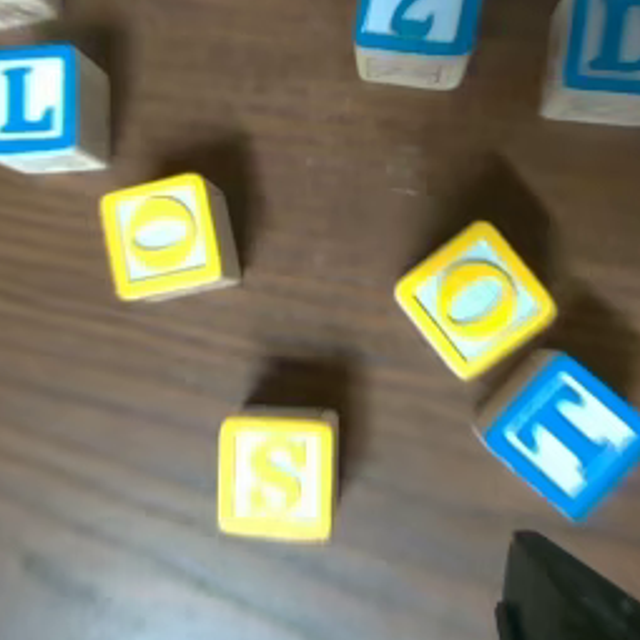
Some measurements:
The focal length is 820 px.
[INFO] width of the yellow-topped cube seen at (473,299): 0.030m
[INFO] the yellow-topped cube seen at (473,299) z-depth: 0.204m
